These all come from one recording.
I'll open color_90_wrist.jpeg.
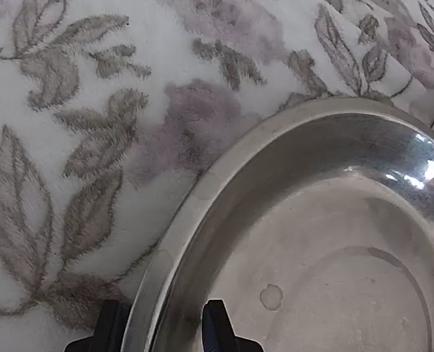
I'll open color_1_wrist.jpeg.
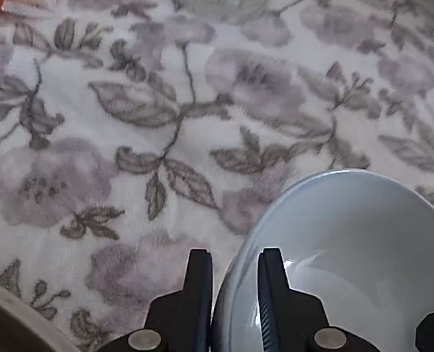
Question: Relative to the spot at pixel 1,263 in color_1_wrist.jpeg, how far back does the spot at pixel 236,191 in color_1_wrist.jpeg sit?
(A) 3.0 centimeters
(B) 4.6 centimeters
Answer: B

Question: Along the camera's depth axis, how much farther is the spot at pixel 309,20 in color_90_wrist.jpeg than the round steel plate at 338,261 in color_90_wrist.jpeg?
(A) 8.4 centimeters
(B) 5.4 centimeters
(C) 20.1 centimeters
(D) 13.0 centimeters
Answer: B

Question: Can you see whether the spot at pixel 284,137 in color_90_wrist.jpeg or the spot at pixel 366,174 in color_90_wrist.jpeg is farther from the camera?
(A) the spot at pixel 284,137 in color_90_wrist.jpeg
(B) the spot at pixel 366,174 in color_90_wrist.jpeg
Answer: B

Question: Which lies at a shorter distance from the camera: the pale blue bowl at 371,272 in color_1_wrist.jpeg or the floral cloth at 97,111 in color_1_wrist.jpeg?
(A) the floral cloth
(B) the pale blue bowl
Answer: B

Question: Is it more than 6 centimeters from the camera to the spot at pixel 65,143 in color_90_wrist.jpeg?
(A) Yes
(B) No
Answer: A

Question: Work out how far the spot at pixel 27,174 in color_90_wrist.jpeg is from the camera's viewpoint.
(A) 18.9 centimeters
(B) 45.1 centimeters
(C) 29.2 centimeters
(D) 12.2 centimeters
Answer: D

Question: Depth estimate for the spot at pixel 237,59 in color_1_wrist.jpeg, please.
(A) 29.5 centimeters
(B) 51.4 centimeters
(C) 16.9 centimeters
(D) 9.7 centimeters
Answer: A

